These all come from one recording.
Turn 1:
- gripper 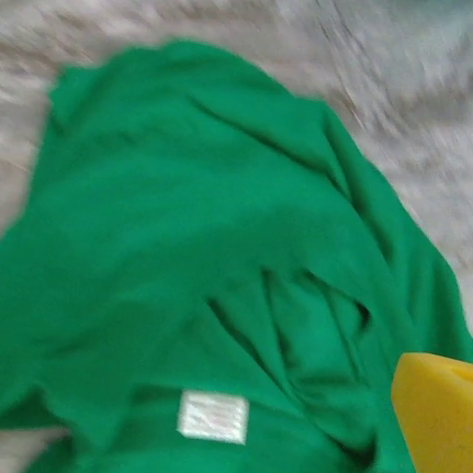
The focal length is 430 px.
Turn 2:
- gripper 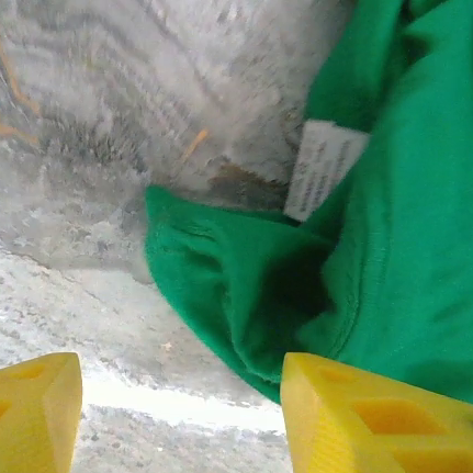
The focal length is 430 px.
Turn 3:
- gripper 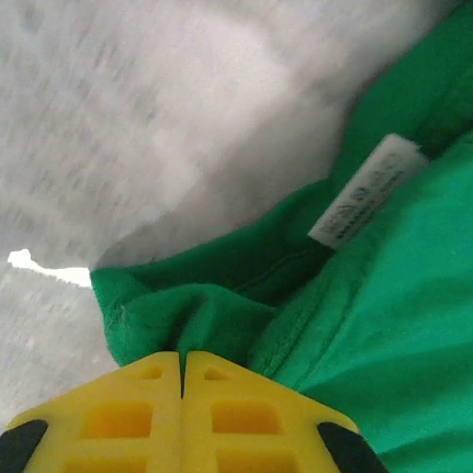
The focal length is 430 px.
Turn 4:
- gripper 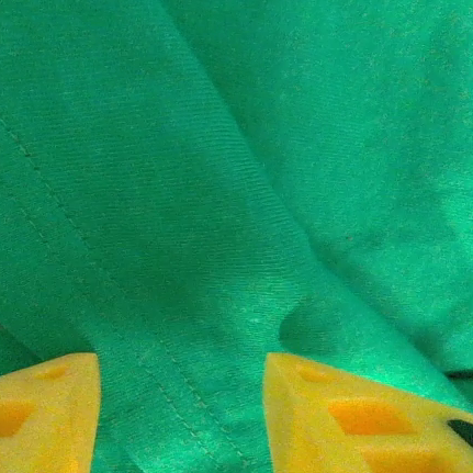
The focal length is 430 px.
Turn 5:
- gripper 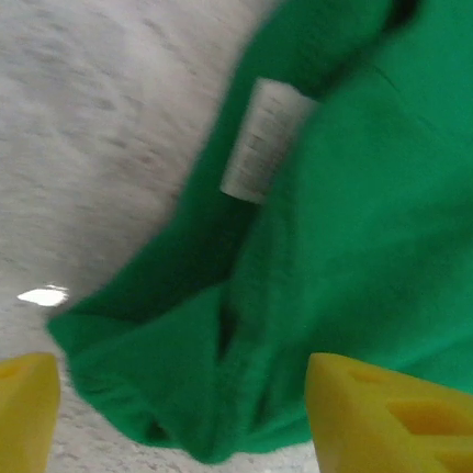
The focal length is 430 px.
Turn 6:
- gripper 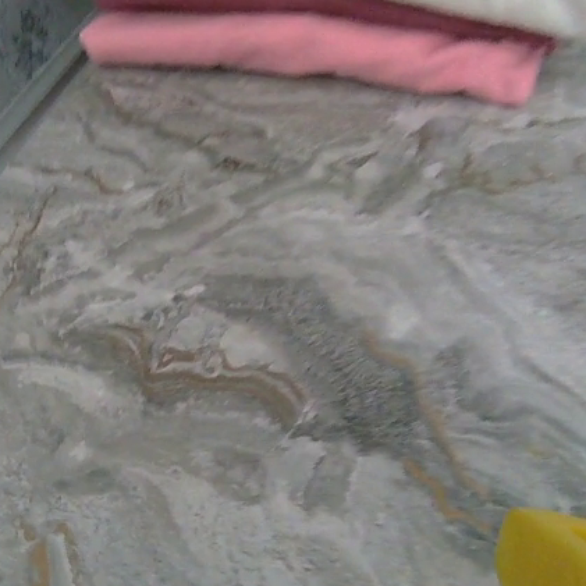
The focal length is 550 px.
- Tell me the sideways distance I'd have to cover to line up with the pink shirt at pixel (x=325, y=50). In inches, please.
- right by 1.7 in
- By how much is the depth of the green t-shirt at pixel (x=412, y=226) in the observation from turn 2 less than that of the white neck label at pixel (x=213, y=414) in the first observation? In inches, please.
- 3.3 in
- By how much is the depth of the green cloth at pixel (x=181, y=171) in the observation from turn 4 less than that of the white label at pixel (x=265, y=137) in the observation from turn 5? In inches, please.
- 1.0 in
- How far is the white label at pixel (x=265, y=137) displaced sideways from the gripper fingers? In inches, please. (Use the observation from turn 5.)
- right by 0.8 in
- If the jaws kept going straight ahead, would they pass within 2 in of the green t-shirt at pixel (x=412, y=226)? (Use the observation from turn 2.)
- nope
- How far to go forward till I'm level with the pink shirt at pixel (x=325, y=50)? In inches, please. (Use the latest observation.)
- 8.1 in
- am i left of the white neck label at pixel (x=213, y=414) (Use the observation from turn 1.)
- yep
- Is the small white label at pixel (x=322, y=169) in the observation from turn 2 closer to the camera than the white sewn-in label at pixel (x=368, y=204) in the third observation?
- nope
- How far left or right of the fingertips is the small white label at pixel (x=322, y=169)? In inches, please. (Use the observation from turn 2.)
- right by 1.8 in
